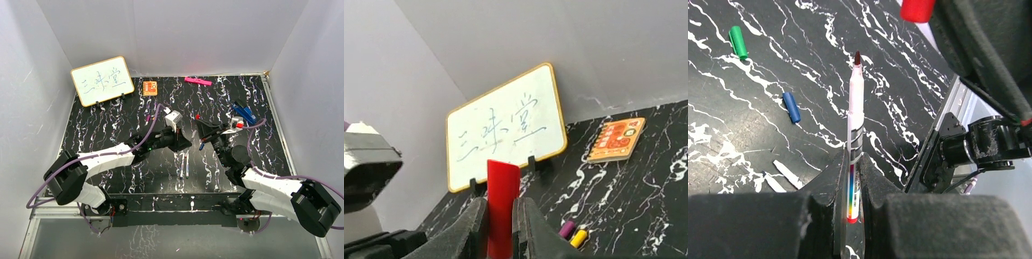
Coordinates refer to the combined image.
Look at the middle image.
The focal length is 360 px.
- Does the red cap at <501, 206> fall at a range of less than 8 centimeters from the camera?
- no
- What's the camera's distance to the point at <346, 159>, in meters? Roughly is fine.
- about 0.17 meters
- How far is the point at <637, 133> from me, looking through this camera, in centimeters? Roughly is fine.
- about 59 centimeters
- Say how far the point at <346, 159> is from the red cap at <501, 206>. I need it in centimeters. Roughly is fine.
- about 8 centimeters
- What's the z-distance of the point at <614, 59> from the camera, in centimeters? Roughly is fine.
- about 67 centimeters
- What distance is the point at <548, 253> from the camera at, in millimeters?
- about 82 millimeters
